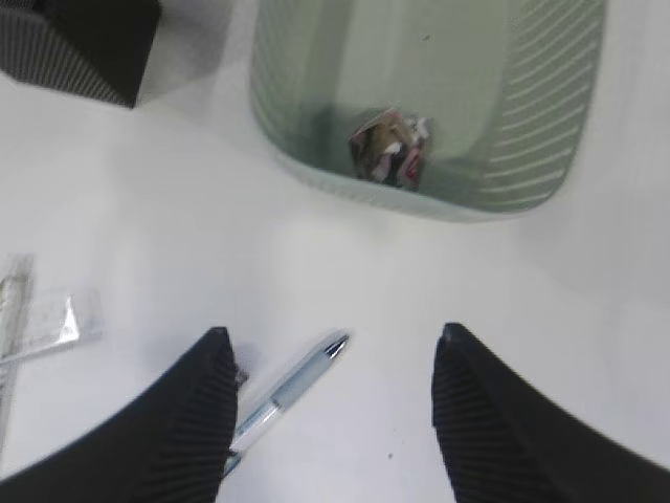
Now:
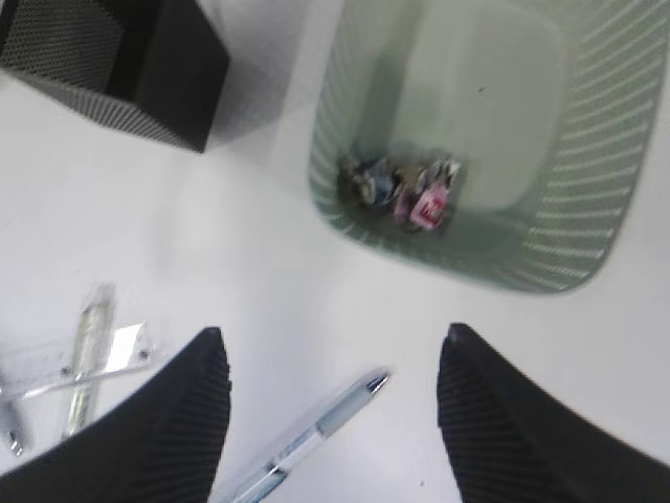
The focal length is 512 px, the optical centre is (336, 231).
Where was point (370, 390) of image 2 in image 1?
[328, 355]
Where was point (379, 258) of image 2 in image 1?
[331, 214]
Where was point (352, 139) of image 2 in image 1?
[297, 89]
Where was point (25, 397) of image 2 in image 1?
out of view
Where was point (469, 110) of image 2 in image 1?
[416, 59]
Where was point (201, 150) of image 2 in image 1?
[131, 105]
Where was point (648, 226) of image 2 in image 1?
[598, 171]
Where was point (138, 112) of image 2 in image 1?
[54, 30]
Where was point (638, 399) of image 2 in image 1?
[602, 345]
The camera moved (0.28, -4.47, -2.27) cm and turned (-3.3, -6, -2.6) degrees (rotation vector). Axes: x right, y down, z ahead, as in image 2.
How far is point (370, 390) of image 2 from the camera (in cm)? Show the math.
Same point in image 1: (328, 355)
Lens distortion: small
Without the rotation = (328, 355) rotated by (3.3, 6, 2.6) degrees = (377, 325)
Disparity in y = 325 - 390 = -65 px
Pixels from centre = 325 - 231 = 94 px
Depth = (focal length × move down - pixels from centre × move ahead) / disparity = (512 × (-4.47) - 94 × (-2.27)) / (-65) = (-2288.64 - (-213.38)) / (-65) = -2075.26 / (-65) = 31.9 cm
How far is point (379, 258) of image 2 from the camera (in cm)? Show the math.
Same point in image 1: (331, 214)
Lens distortion: small
Without the rotation = (331, 214) rotated by (3.3, 6, 2.6) degrees = (386, 185)
Disparity in y = 185 - 258 = -73 px
Pixels from centre = 185 - 231 = -46 px
Depth = (focal length × move down - pixels from centre × move ahead) / disparity = (512 × (-4.47) - (-46) × (-2.27)) / (-73) = (-2288.64 - 104.42) / (-73) = -2393.06 / (-73) = 32.8 cm
